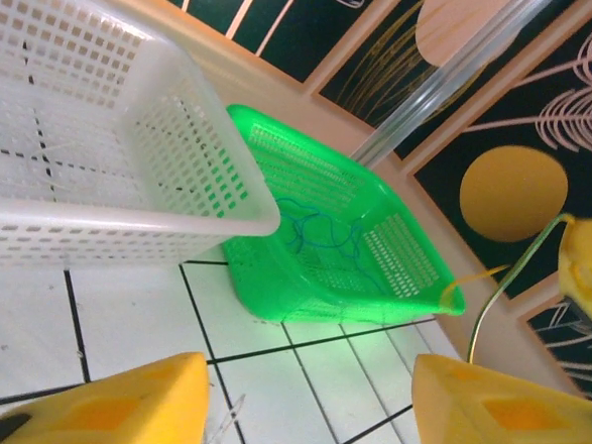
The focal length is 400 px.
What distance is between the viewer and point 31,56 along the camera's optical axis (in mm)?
357

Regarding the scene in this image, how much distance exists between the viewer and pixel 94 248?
0.846ft

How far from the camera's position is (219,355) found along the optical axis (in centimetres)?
33.2

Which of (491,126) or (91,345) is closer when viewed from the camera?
(91,345)

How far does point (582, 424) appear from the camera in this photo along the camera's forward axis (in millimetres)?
61

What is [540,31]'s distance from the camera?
71.0 cm

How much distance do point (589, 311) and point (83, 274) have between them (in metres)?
0.314

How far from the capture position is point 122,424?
0.204 ft

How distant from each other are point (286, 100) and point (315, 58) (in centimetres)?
8.4

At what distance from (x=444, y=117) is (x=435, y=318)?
0.404m

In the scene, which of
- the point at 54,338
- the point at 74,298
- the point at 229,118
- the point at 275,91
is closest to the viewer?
the point at 54,338

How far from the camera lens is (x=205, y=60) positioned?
55.9 centimetres

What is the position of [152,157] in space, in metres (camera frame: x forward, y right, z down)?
(0.407, -0.145, -0.065)

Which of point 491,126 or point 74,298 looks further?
point 491,126

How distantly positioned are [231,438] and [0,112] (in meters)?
0.327

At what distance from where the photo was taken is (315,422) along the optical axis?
13.93 inches

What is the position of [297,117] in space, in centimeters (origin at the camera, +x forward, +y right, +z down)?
(73.1, 0.2, -19.0)

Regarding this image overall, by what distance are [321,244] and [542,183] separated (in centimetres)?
42.0

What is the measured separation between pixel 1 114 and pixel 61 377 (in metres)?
0.235

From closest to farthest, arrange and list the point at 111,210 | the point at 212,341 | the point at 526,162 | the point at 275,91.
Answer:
the point at 111,210 < the point at 212,341 < the point at 275,91 < the point at 526,162

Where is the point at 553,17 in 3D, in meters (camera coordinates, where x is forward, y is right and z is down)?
(0.699, 0.457, -0.363)

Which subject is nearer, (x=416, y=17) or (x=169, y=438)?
(x=169, y=438)

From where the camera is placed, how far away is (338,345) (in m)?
0.453
